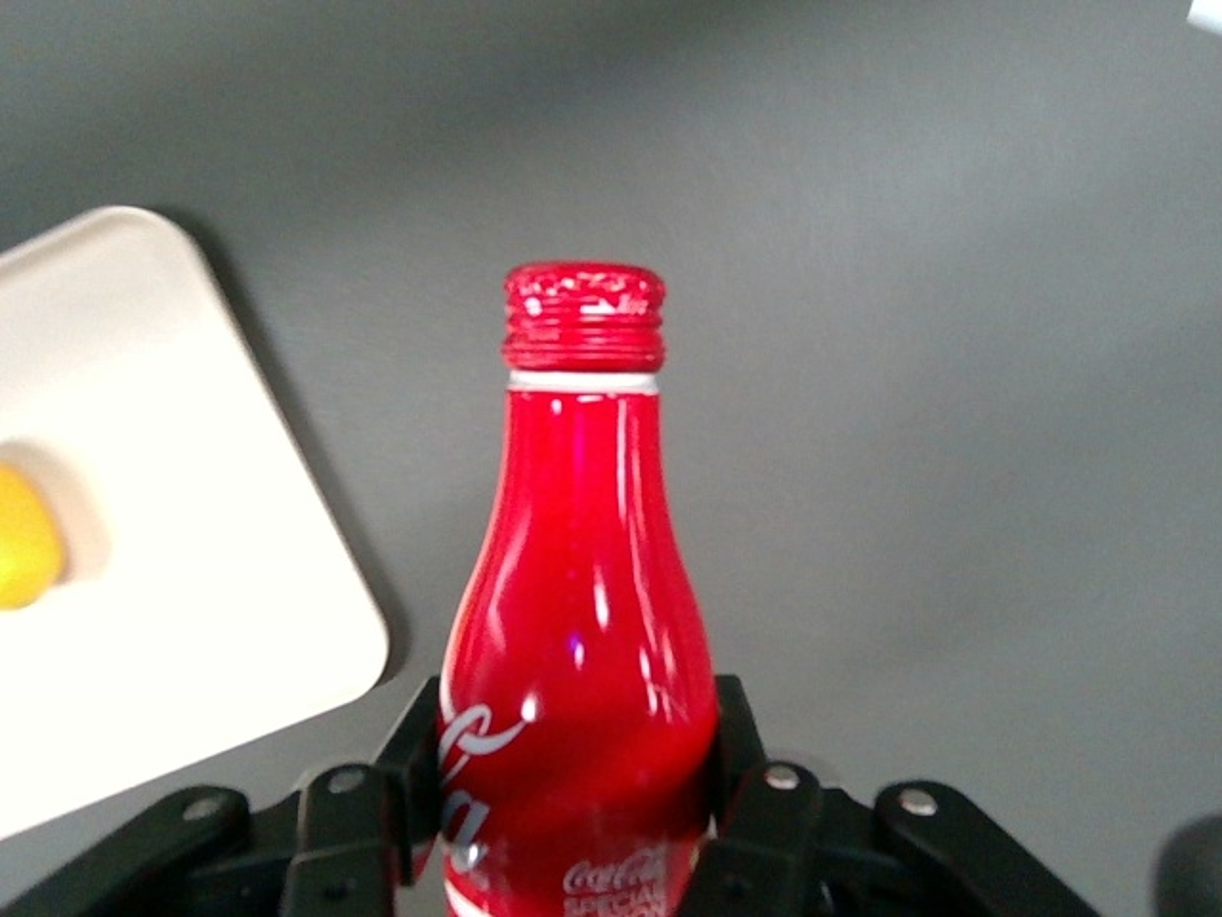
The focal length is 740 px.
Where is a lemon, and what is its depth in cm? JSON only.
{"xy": [31, 549], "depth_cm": 35.7}
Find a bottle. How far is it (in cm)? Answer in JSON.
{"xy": [579, 696], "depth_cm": 11.0}
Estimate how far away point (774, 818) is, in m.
0.096
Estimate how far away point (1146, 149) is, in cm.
33.7
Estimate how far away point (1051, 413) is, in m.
0.358
